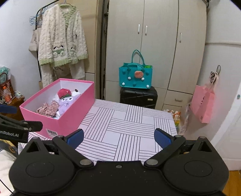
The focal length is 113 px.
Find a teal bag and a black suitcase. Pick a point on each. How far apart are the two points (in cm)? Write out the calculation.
Teal bag: at (135, 77), depth: about 93.8 cm
Black suitcase: at (138, 96), depth: about 99.6 cm
Gap across the image: about 16.9 cm
Depth gap = 99.6 - 93.8 = 5.8 cm
Straight-line distance = sqrt(gap across the image^2 + depth gap^2) = sqrt(16.9^2 + 5.8^2) = 17.9 cm
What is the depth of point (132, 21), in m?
0.849
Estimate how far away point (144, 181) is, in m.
0.044
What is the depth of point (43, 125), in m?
0.286
